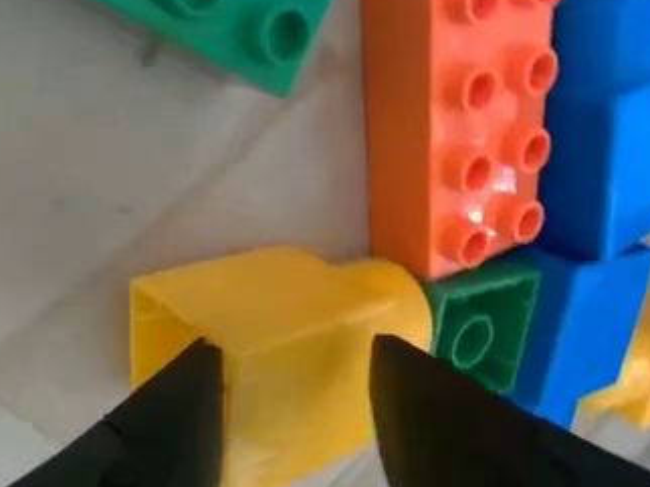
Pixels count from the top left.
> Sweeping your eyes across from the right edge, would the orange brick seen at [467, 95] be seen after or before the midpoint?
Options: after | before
before
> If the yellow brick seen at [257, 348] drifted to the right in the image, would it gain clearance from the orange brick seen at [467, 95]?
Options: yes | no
no
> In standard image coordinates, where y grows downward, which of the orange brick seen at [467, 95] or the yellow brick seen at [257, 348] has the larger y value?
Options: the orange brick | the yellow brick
the yellow brick
